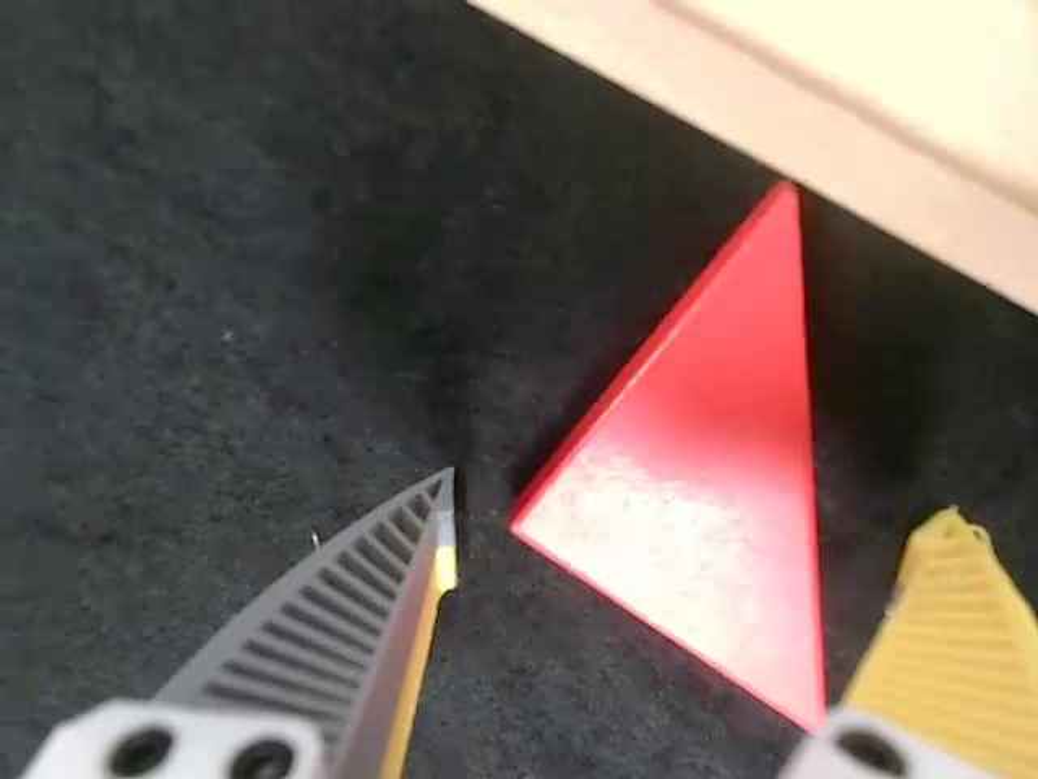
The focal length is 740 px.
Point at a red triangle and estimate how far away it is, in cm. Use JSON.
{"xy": [675, 499], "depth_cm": 12.1}
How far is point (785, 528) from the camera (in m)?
0.121
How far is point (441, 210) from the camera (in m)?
0.116
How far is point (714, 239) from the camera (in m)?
0.113
